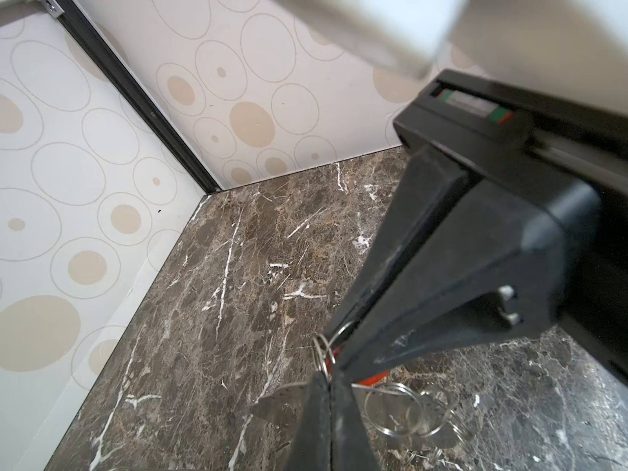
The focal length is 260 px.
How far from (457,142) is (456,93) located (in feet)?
0.08

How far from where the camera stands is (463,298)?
0.228ft

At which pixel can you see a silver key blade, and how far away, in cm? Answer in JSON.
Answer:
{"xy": [276, 403], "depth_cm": 30.6}

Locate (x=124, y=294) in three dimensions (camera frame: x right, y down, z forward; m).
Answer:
(-0.378, 0.111, 0.550)

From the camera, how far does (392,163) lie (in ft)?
1.56

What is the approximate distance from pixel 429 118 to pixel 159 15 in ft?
1.99

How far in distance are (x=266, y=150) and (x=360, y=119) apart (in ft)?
0.80

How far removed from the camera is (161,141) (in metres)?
0.65

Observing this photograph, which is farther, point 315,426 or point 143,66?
point 143,66

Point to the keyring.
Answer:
(392, 407)

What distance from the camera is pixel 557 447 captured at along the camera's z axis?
19.5cm

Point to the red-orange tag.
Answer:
(373, 380)

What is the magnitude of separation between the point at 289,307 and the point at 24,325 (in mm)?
406

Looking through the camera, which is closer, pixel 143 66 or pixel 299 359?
pixel 299 359

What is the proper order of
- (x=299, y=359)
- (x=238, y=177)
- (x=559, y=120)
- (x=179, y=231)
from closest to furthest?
(x=559, y=120), (x=299, y=359), (x=179, y=231), (x=238, y=177)

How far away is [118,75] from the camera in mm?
559

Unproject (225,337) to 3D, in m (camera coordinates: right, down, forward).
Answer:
(-0.129, 0.141, 0.396)

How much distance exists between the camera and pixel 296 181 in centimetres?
57.1

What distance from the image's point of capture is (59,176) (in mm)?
480

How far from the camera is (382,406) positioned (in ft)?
0.85
